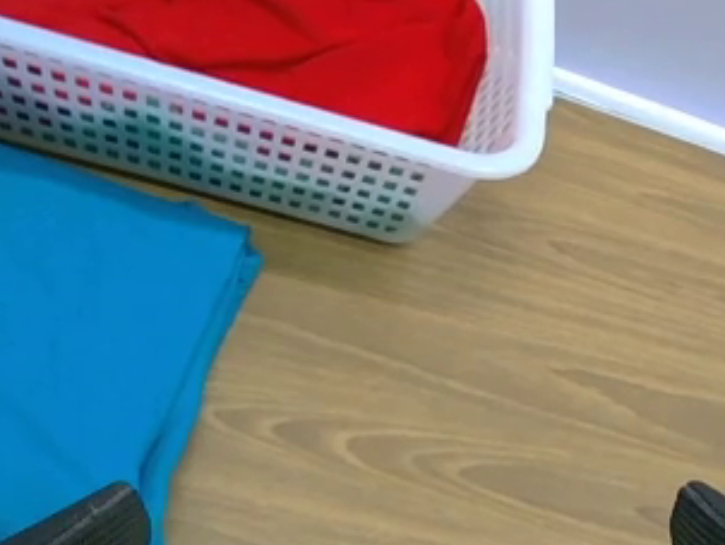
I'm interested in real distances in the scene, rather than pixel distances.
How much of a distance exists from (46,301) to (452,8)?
11.31 inches

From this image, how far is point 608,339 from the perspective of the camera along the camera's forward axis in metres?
0.527

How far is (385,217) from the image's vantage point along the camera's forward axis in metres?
0.493

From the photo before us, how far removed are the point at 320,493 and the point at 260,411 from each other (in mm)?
49

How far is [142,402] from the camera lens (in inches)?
15.86

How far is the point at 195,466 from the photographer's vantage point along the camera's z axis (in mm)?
420

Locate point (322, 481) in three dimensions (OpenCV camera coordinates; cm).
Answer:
(-1.8, 9.6, 42.9)

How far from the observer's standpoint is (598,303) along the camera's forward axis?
54.2cm

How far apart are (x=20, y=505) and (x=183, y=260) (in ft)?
0.482

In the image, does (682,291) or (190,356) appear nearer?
(190,356)

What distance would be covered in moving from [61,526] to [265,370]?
337 mm

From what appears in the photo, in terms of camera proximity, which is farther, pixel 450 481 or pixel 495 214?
pixel 495 214

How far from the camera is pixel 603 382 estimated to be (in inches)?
19.93

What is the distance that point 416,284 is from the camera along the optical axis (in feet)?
1.699

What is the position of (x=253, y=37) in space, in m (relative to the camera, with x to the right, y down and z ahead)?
(-0.058, -0.125, 0.531)

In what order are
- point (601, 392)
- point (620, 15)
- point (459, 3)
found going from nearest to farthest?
point (601, 392)
point (459, 3)
point (620, 15)

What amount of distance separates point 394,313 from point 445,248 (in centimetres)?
6.0

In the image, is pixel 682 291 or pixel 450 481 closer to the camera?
pixel 450 481

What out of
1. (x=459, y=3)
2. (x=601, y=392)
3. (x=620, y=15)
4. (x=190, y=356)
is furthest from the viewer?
(x=620, y=15)

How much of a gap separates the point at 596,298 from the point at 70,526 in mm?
456

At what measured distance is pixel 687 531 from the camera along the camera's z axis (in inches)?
5.36

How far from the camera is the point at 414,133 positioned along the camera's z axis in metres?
0.516

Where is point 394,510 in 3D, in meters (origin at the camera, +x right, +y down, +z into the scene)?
(0.015, 0.110, 0.428)
